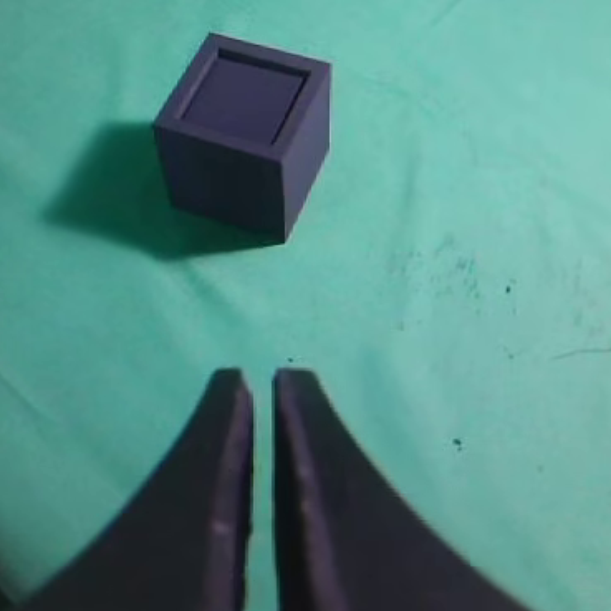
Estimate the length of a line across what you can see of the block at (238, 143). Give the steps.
Physical size ≈ 10.9 cm
Opposite edges: (214, 217), (270, 49)
Size in pixels = √((270 - 214)² + (217 - 49)²) = 177 px
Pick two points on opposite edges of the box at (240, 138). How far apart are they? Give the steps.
Physical size ≈ 11.2 cm
Opposite edges: (212, 218), (273, 49)
Size in pixels = √((273 - 212)² + (218 - 49)²) = 180 px
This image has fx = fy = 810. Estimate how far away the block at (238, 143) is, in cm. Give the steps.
Distance from the camera = focal length × physical size / size in pixels = 810 × 10.9 / 177 = 49.9 cm
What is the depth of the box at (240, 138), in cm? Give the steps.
Distance from the camera = focal length × physical size / size in pixels = 810 × 11.2 / 180 = 50.4 cm
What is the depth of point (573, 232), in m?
0.501
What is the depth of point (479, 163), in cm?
53.6
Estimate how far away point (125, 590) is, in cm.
6.7
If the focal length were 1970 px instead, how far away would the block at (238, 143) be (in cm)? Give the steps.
Distance from the camera = focal length × physical size / size in pixels = 1970 × 10.9 / 177 = 121.3 cm
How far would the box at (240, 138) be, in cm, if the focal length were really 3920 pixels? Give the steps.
Distance from the camera = focal length × physical size / size in pixels = 3920 × 11.2 / 180 = 243.9 cm
